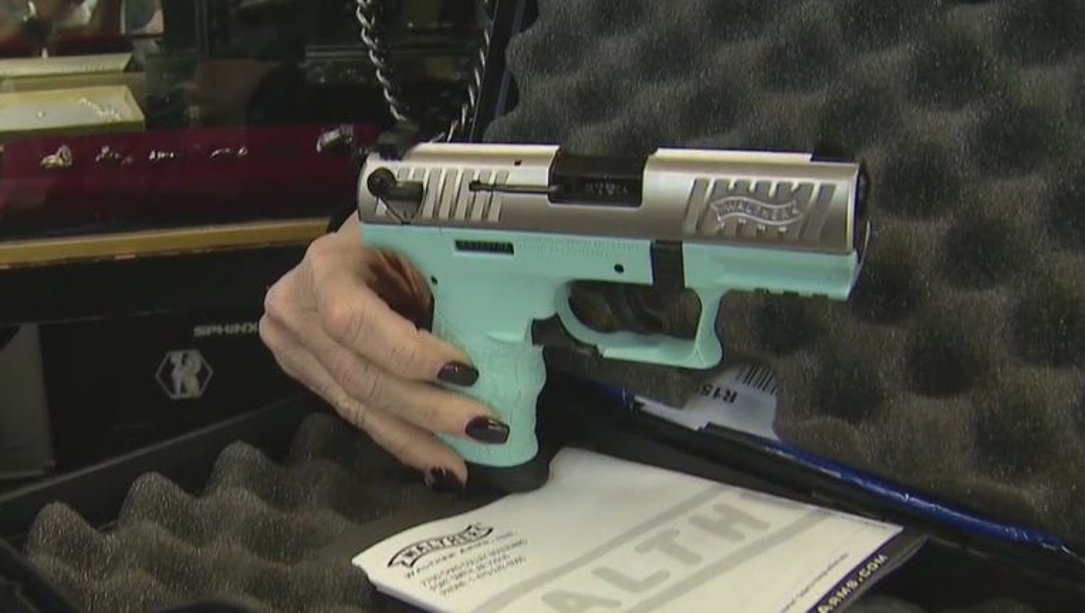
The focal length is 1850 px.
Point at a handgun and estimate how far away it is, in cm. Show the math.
Position in the image: (601, 236)
Edges: (367, 244), (865, 219)
Size in the image = √((865 - 367)² + (244 - 219)²) = 499 px
Actual size ≈ 14.7 cm
Depth = focal length · actual size / size in the image = 1850 · 14.7 / 499 = 54.5 cm
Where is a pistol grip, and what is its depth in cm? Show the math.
Position in the image: (504, 399)
Edges: (477, 312), (520, 490)
Size in the image = √((520 - 477)² + (490 - 312)²) = 183 px
Actual size ≈ 5.9 cm
Depth = focal length · actual size / size in the image = 1850 · 5.9 / 183 = 59.6 cm
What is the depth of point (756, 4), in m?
0.639
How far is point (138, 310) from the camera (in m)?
0.881
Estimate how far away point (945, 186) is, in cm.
58.9
